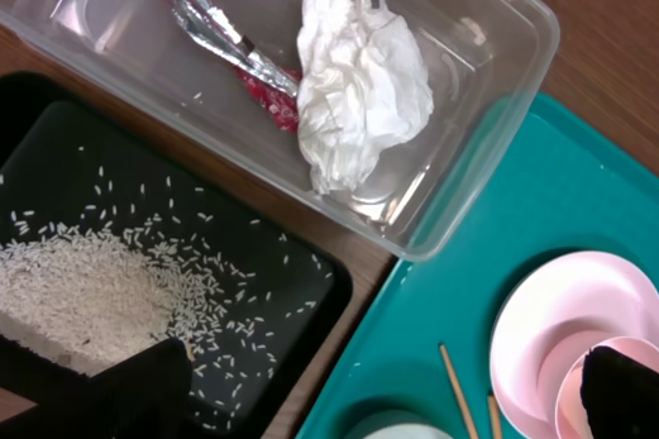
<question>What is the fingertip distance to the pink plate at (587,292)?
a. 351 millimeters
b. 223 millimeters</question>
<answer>a</answer>
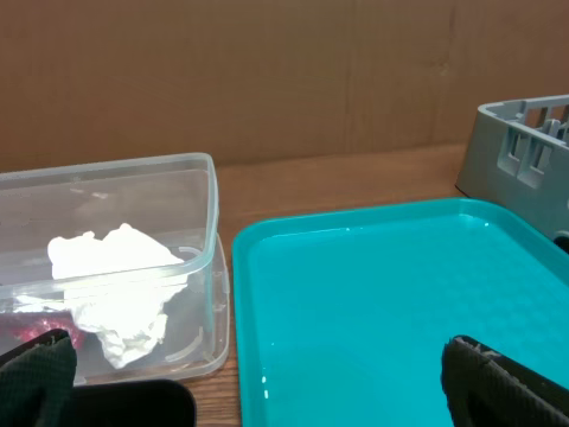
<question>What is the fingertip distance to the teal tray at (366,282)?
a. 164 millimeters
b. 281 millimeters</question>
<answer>b</answer>
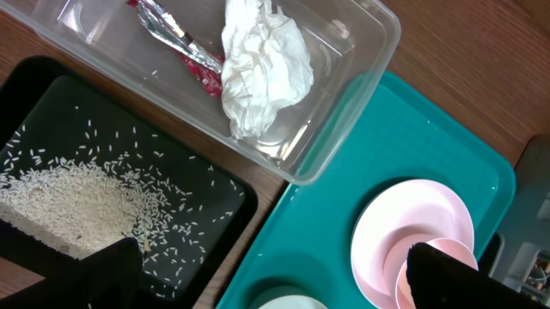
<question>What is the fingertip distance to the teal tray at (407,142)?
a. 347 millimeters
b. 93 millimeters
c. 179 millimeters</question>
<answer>a</answer>
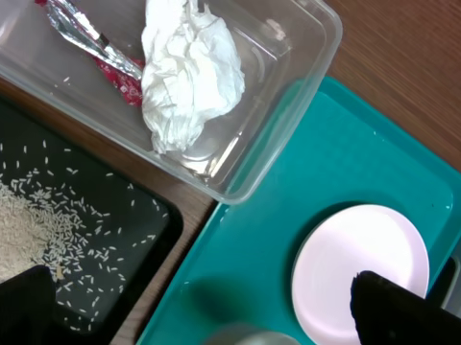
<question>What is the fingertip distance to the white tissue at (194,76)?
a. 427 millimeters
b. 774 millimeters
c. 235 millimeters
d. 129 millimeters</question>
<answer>c</answer>
